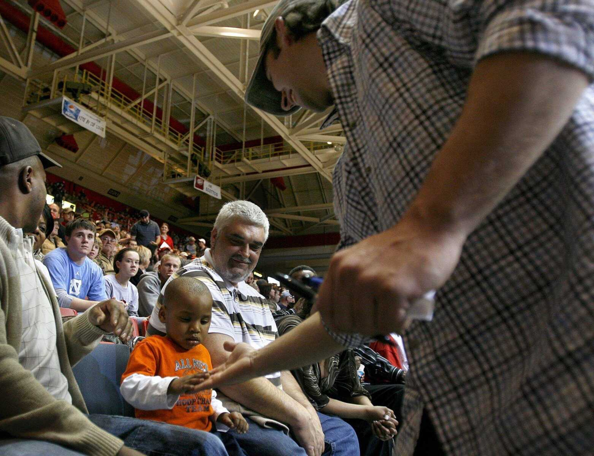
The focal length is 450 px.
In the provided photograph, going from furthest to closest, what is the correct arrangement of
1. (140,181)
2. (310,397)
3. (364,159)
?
(140,181)
(310,397)
(364,159)

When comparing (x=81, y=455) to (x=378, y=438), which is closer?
(x=81, y=455)

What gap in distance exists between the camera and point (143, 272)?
6.73 m

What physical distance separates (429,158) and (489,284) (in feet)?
0.67

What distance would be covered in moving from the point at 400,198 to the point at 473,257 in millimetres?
146

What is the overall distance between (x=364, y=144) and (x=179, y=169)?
14148mm

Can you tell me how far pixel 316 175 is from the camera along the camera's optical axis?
17922 millimetres

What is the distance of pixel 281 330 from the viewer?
2756 mm

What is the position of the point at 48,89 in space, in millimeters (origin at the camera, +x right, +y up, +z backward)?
(-6117, 3396, -11117)

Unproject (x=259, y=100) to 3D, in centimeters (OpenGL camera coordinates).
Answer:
(-12, 41, -147)

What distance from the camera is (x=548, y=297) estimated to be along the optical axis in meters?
0.60

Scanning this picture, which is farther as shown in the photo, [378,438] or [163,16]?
[163,16]

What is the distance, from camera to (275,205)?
63.9 feet

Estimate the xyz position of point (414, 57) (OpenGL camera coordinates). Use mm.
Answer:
(188, 272, -722)

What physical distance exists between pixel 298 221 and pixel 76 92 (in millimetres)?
12671

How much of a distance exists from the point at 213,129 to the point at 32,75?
6.23 metres

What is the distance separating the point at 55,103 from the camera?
9469 mm

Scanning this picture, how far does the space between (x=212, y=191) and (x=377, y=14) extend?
12.9 m

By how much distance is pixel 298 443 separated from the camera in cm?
211

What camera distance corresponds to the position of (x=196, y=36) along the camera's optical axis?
36.8 ft

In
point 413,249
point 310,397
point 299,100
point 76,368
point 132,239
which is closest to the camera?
point 413,249

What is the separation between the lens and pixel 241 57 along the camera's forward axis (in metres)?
9.82

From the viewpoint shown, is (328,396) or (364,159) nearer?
(364,159)
